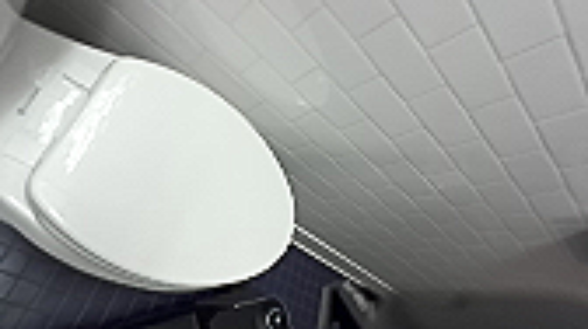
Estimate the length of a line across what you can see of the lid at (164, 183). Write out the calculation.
True size ≈ 39.9 cm
Edges: (79, 120), (271, 262)
Size in the image = sqrt((271 - 79)^2 + (262 - 120)^2) = 239 px
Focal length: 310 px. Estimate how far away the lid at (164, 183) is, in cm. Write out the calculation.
Distance from the camera = focal length * true size / size in the image = 310 * 39.9 / 239 = 51.8 cm
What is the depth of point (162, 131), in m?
0.551
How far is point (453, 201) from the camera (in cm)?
77.3
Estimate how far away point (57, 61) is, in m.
0.485
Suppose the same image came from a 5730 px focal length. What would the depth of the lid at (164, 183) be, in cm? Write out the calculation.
Distance from the camera = focal length * true size / size in the image = 5730 * 39.9 / 239 = 956.6 cm
